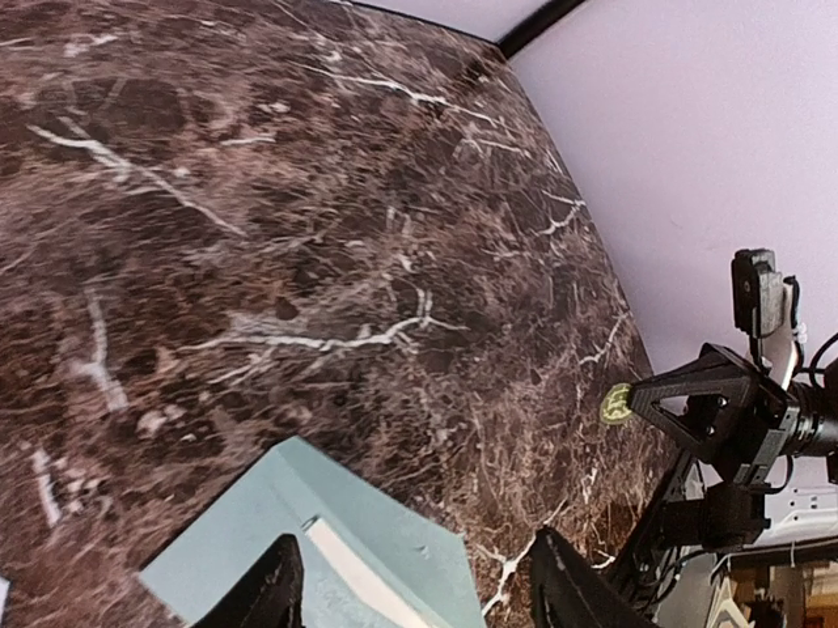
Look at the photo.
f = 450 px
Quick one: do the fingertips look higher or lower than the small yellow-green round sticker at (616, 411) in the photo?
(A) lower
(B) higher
A
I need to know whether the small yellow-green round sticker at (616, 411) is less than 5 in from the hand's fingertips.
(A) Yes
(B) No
B
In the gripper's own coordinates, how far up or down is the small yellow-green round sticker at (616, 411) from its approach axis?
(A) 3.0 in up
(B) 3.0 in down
B
